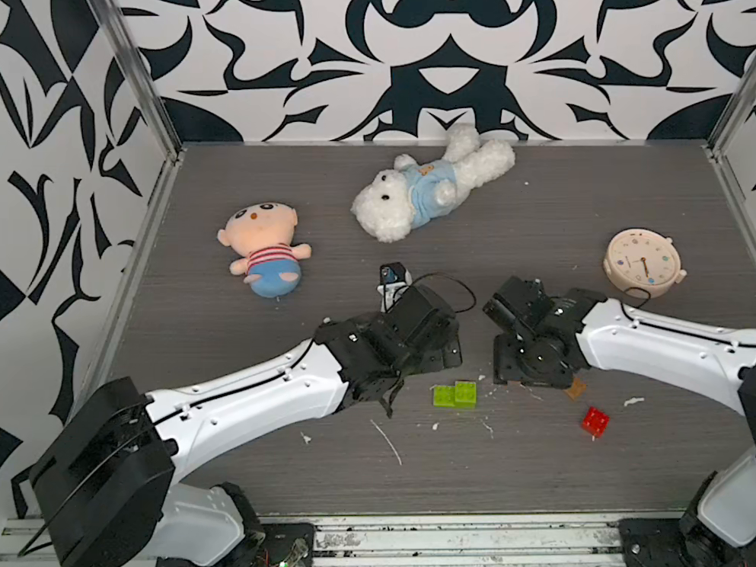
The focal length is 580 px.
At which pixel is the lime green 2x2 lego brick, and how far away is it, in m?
(467, 392), 0.868 m
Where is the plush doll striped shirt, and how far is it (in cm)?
(264, 232), 98.9 cm
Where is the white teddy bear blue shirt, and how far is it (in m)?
(393, 203), 1.020 m
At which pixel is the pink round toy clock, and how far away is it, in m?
(637, 259), 1.017 m
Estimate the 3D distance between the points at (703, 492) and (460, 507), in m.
0.311
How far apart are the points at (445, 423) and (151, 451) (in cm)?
50.4
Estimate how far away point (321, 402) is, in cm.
55.5
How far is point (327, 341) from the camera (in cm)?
58.6
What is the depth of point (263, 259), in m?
0.954
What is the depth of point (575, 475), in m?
0.824
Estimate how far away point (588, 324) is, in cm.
61.5
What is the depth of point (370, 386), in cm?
58.0
